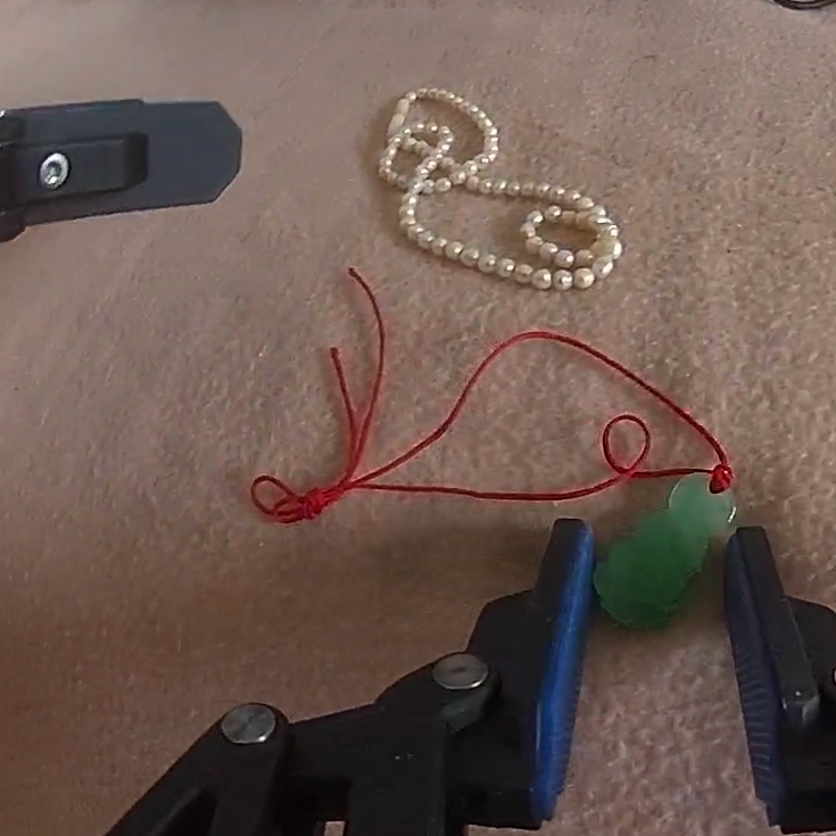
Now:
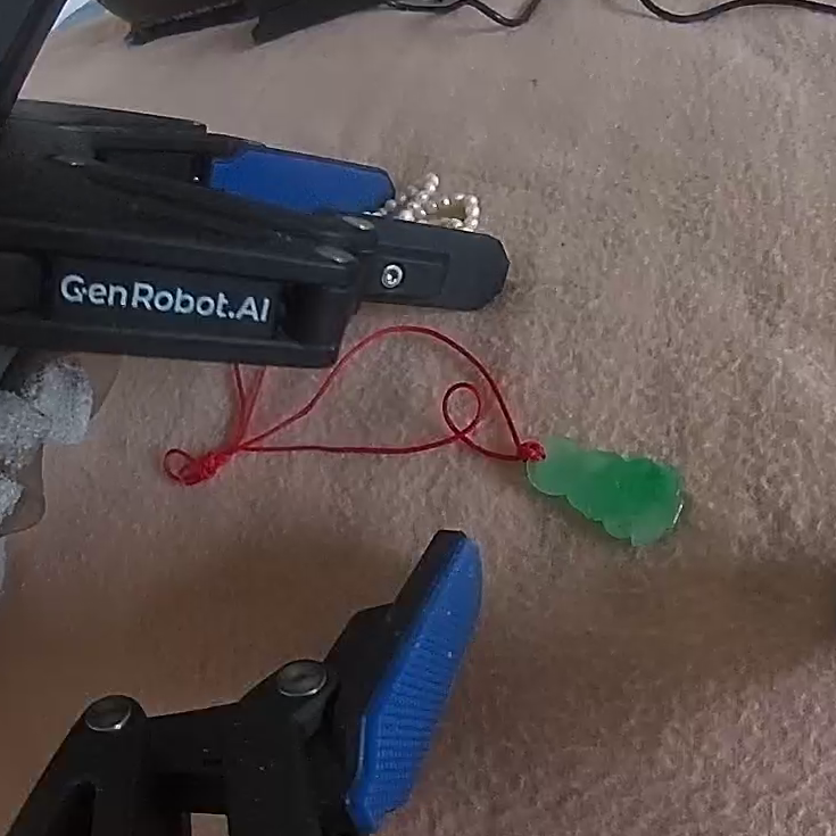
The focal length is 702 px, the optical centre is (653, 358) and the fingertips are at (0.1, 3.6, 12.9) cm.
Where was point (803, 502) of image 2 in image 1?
out of view
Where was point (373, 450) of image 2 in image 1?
[541, 497]
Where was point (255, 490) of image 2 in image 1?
[384, 535]
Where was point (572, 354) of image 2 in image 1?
[760, 382]
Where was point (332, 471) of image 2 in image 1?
[490, 520]
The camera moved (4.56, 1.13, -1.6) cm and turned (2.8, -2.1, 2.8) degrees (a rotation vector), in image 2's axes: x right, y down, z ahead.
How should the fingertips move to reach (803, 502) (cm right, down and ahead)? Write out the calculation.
Same point in image 1: out of view, so can't triangulate
Estimated depth ≈ 13.1 cm
Right of the camera ≈ 2.9 cm
Down from the camera ≈ 2.8 cm
Offset = (right, down, depth) - fingertips = (2.9, 2.8, 13.1) - (0.1, 3.6, 12.9) = (2.8, -0.8, 0.2) cm
Would the fingertips close on that exact spot? maybe
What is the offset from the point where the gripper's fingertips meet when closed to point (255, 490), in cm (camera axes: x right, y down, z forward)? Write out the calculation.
Same point in image 1: (384, 535)
Lens distortion: too large to triangulate
Estimated depth ≈ 13.9 cm
Right of the camera ≈ -9.0 cm
Down from the camera ≈ 3.0 cm
Offset = (right, down, depth) - fingertips = (-9.0, 3.0, 13.9) - (0.1, 3.6, 12.9) = (-9.1, -0.6, 1.0) cm
Would the fingertips close on that exact spot? no
